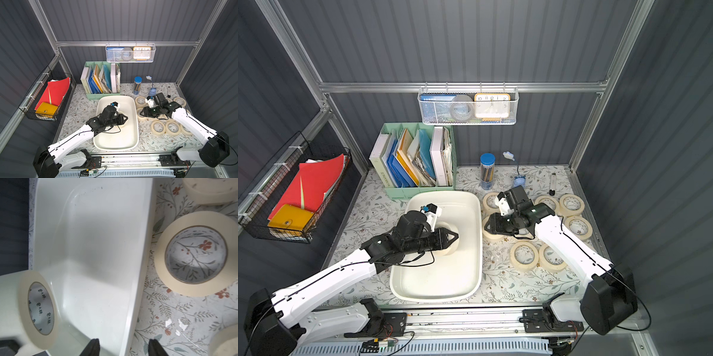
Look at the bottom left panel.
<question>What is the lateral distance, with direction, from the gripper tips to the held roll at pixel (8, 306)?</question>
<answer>Roughly 132 mm to the left for the held roll at pixel (8, 306).</answer>
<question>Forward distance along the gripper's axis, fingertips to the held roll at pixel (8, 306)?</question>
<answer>Around 41 mm to go.</answer>
